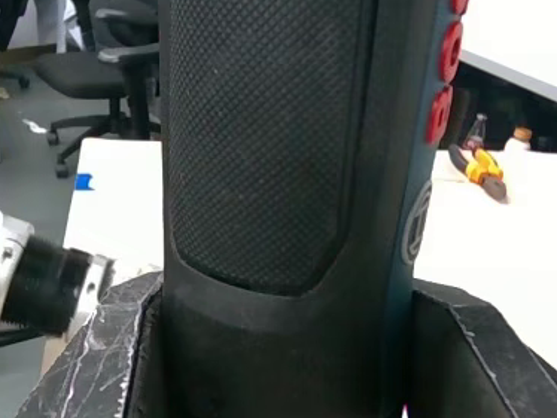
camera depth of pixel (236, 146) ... 0.067 m.
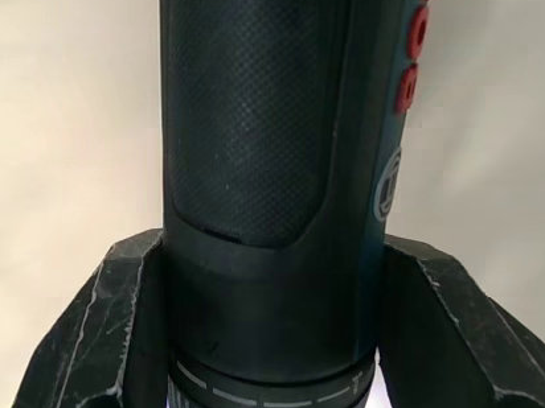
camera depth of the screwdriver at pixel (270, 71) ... 0.063 m.
